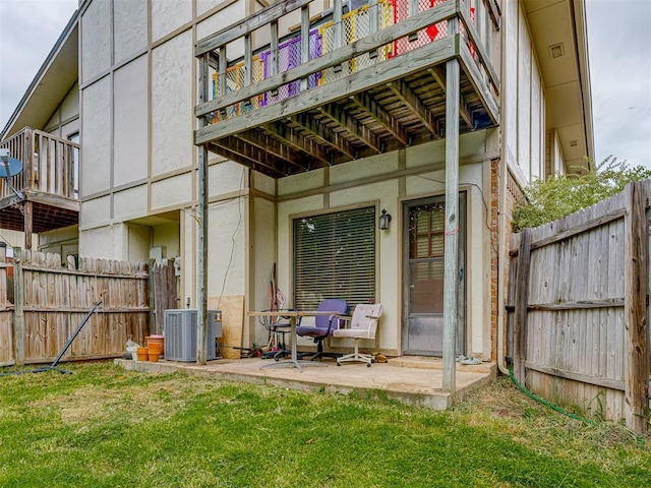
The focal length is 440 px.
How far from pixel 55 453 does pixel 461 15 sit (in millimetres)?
4393

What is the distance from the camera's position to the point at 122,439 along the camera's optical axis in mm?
2891

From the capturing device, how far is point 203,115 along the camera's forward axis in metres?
5.46

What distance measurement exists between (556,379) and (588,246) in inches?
47.3

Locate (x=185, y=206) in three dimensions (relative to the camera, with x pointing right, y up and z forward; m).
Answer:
(-2.37, 0.63, 7.38)

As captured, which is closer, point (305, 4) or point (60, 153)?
point (305, 4)

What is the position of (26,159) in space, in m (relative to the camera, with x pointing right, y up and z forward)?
(-5.66, 1.61, 8.27)

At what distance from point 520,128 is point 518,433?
4.85 m

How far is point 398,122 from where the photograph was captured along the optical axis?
17.5 feet

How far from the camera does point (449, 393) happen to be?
3.44 metres

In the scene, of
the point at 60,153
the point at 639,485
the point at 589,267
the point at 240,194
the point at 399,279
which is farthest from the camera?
the point at 60,153

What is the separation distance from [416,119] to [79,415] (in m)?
4.57

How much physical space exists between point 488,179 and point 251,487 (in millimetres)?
4134

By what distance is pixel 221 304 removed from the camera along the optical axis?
21.9 ft

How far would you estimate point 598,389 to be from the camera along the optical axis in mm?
3205

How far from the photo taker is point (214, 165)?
278 inches

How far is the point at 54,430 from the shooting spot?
10.2 ft

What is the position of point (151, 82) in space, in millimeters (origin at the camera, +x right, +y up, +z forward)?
(-3271, 3023, 8180)

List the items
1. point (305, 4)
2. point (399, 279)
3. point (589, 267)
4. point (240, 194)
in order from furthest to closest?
1. point (240, 194)
2. point (399, 279)
3. point (305, 4)
4. point (589, 267)

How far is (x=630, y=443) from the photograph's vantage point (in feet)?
8.83

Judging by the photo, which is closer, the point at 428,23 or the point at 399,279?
the point at 428,23

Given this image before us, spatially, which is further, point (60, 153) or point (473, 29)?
point (60, 153)

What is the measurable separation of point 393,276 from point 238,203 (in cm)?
261
